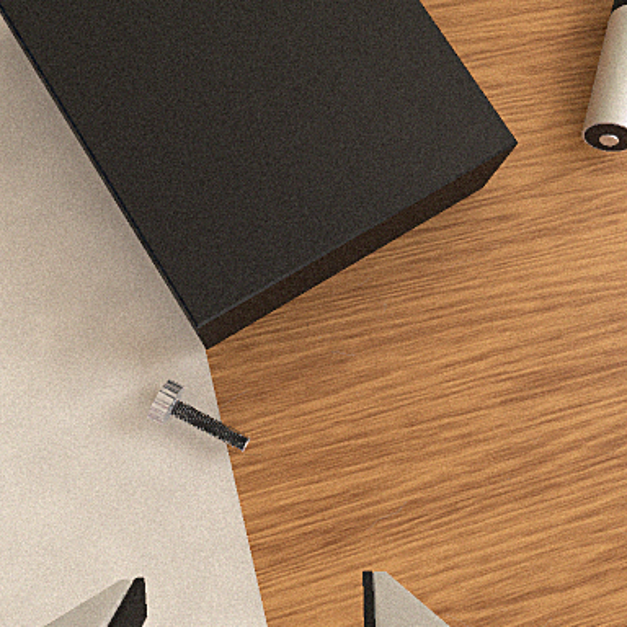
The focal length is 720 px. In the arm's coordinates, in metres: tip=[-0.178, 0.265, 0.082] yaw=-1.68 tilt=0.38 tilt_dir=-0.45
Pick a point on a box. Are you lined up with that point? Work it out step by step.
Box: at (263, 134)
Where the gripper would land: (256, 534)
Gap right in the image ≈ 0.002 m
Gap up in the image ≈ 0.123 m
Image right, in the arm's axes = (cos(yaw), sin(yaw)) = (cos(-1.68), sin(-1.68)) = (-0.109, -0.994)
Image up, in the arm's axes = (-sin(yaw), cos(yaw)) = (0.994, -0.109)
Move = gap right × image right + gap up × image up = 0.002 × (-0.109, -0.994) + 0.123 × (0.994, -0.109) = (0.122, -0.015) m
New position = tip + move = (-0.178, 0.265) + (0.122, -0.015) = (-0.056, 0.250) m
Length of the move = √(0.122² + (-0.015)²) = 0.123 m
Lined up (within 0.02 m)? 0.123 ≥ 0.02, so no
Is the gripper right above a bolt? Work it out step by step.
Bolt: at (191, 415)
Where the gripper would land: (256, 534)
Gap right in the image ≈ -0.021 m
Gap up in the image ≈ 0.038 m
Image right, in the arm's axes = (cos(yaw), sin(yaw)) = (cos(-1.68), sin(-1.68)) = (-0.109, -0.994)
Image up, in the arm's axes = (-sin(yaw), cos(yaw)) = (0.994, -0.109)
Move = gap right × image right + gap up × image up = -0.021 × (-0.109, -0.994) + 0.038 × (0.994, -0.109) = (0.040, 0.017) m
New position = tip + move = (-0.178, 0.265) + (0.040, 0.017) = (-0.138, 0.282) m
Length of the move = √(0.040² + 0.017²) = 0.043 m
Lined up (within 0.02 m)? 0.043 ≥ 0.02, so no
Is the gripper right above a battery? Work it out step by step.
Battery: at (624, 74)
Where the gripper would land: (256, 534)
Gap right in the image ≈ 0.138 m
Gap up in the image ≈ 0.163 m
Image right, in the arm's axes = (cos(yaw), sin(yaw)) = (cos(-1.68), sin(-1.68)) = (-0.109, -0.994)
Image up, in the arm's axes = (-sin(yaw), cos(yaw)) = (0.994, -0.109)
Move = gap right × image right + gap up × image up = 0.138 × (-0.109, -0.994) + 0.163 × (0.994, -0.109) = (0.147, -0.155) m
New position = tip + move = (-0.178, 0.265) + (0.147, -0.155) = (-0.031, 0.110) m
Length of the move = √(0.147² + (-0.155)²) = 0.214 m
Lined up (within 0.02 m)? 0.214 ≥ 0.02, so no
